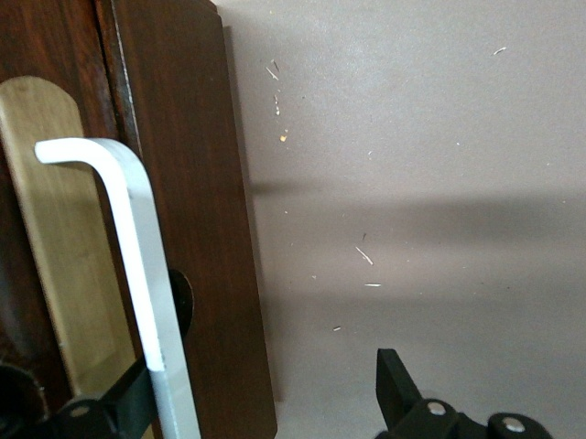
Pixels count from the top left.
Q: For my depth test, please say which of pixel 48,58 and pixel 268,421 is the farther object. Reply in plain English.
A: My answer is pixel 268,421.
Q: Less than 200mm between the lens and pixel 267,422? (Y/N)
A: N.
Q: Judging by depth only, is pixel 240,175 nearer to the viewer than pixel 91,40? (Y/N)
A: N.
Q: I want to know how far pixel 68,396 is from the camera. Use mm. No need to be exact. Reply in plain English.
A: Somewhere near 126mm.
